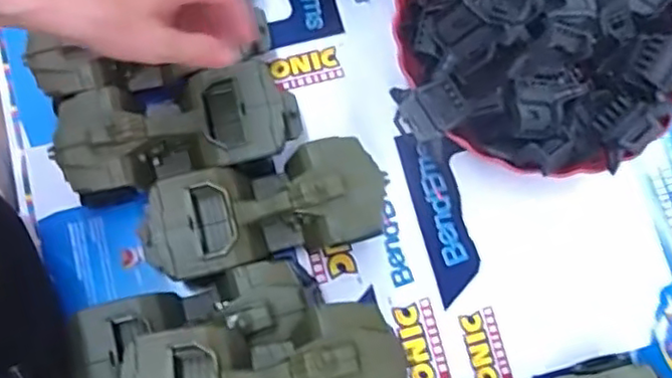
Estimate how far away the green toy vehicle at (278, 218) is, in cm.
51.5
